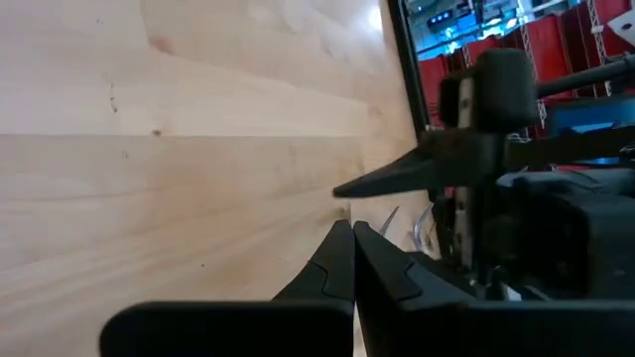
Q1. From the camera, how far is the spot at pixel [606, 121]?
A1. 0.889 m

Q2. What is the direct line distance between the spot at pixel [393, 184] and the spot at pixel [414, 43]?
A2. 0.573 m

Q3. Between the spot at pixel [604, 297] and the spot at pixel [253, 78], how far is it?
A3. 0.238 m

